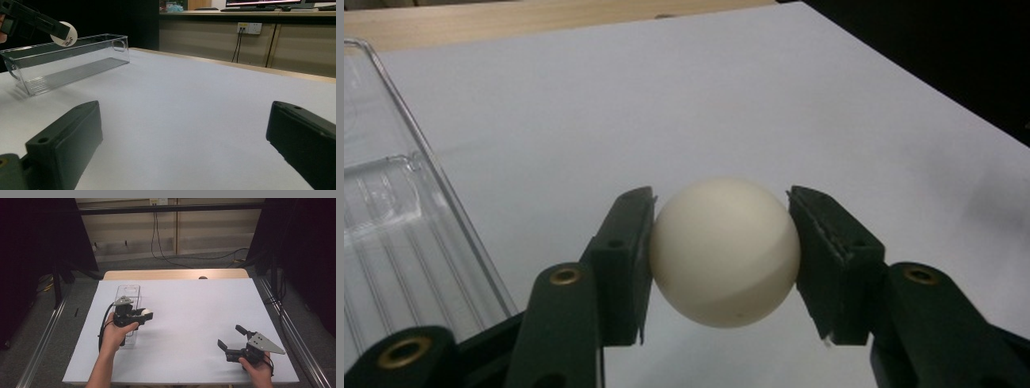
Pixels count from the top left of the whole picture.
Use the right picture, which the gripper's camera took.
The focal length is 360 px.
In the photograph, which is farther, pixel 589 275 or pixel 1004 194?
pixel 1004 194

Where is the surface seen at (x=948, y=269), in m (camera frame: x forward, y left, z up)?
(0.272, -0.201, -0.059)

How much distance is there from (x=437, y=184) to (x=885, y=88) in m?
0.48

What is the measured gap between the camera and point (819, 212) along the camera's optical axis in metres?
0.08

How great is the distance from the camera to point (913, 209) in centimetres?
30.8

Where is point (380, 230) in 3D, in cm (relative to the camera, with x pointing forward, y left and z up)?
(18.2, 15.9, -1.9)

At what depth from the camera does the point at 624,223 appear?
0.274ft

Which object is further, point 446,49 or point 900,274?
point 446,49

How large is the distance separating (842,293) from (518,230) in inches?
7.24

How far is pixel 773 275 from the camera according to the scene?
7.5 cm

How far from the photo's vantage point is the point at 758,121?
330 millimetres

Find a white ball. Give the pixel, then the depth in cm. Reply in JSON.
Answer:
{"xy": [725, 249], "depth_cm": 6.9}

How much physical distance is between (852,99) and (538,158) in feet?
1.14

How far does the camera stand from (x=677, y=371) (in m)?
0.18

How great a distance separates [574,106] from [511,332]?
0.784 ft

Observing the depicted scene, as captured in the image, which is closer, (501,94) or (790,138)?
(501,94)

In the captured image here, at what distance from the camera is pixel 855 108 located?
0.39 metres

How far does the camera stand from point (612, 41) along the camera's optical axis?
35.2 centimetres
